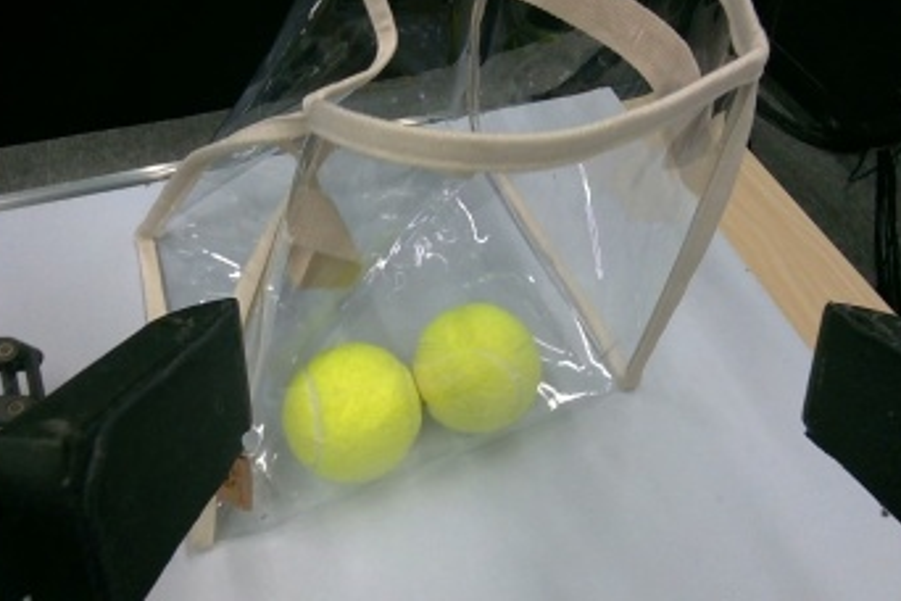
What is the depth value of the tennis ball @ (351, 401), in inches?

10.0 inches or so.

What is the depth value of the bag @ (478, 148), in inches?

5.6 inches or so.

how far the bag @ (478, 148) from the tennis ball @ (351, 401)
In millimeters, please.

My estimate is 152 millimeters.

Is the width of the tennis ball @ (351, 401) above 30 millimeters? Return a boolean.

true

